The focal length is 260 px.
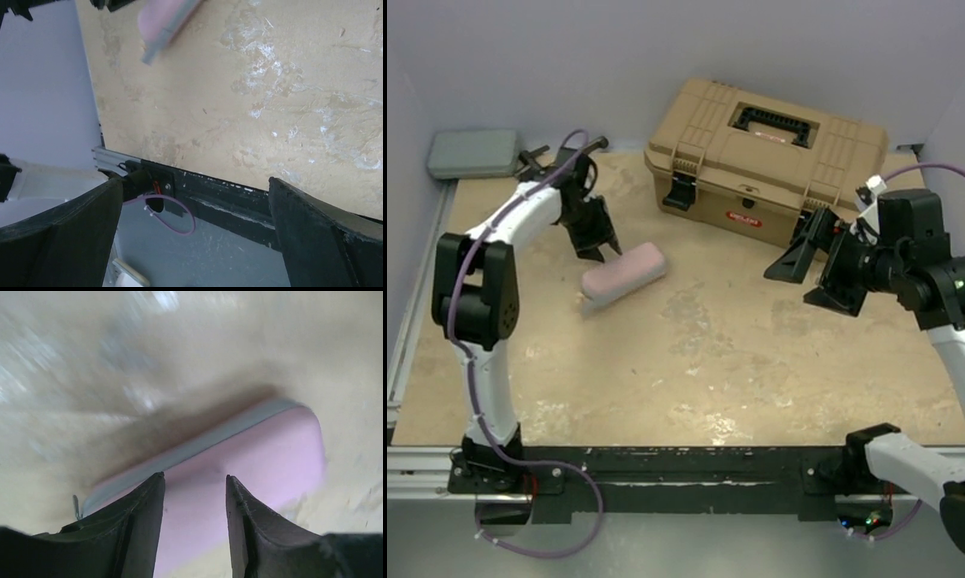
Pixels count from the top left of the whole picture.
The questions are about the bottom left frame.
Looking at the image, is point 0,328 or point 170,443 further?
point 170,443

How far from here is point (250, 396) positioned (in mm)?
190

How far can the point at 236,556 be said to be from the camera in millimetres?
94

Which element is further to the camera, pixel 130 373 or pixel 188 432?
pixel 188 432

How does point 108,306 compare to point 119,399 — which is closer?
point 108,306

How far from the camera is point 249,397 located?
0.190m

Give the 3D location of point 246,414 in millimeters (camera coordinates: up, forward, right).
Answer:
(16, 193, 42)

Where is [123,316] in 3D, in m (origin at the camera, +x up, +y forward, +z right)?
(0.061, 0.135, -0.035)

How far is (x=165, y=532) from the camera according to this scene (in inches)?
6.53

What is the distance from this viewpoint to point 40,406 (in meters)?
0.149

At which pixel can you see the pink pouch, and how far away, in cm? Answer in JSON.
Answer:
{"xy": [274, 452], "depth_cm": 16.8}

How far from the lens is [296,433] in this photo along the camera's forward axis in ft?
0.550

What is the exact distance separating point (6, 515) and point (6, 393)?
96mm

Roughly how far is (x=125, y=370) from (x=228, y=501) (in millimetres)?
93

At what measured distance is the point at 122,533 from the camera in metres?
0.074

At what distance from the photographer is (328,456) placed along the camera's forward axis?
272 mm

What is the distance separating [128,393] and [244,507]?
0.103 metres

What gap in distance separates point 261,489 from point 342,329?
0.131 meters
